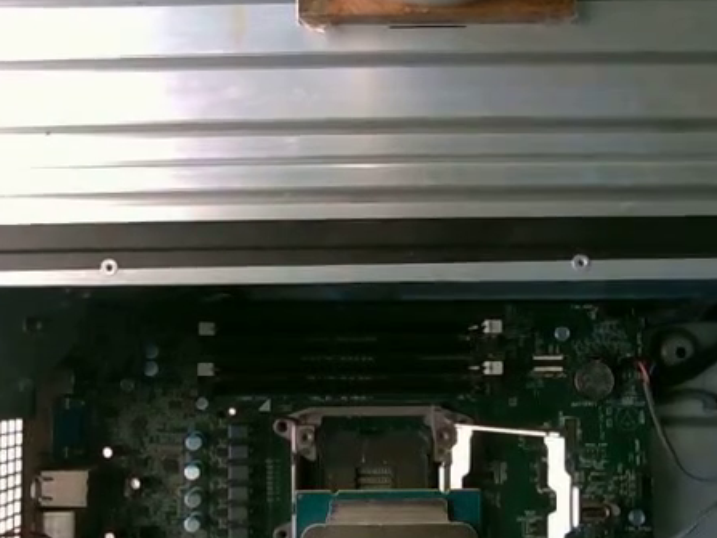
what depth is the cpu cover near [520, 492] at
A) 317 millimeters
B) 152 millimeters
A) 317 millimeters
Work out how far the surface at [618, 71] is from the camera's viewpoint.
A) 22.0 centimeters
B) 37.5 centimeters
B) 37.5 centimeters
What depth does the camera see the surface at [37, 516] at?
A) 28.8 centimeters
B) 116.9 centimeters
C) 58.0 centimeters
A) 28.8 centimeters
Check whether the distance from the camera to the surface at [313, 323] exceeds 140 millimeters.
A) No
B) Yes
B) Yes
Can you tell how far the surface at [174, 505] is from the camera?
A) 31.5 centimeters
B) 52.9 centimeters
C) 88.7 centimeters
A) 31.5 centimeters
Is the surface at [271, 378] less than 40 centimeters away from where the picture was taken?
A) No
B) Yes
B) Yes
